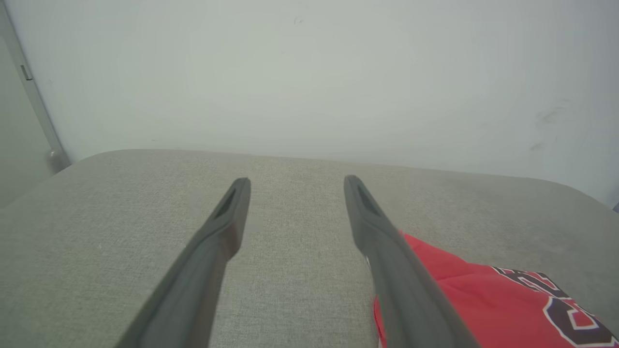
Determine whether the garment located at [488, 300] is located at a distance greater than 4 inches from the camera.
Yep.
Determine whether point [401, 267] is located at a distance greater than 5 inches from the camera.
Nope.
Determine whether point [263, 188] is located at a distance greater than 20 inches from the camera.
Nope.
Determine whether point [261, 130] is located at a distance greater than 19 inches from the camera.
Yep.
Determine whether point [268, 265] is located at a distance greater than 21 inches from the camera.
Nope.
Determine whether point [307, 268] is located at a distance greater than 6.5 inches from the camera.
Yep.
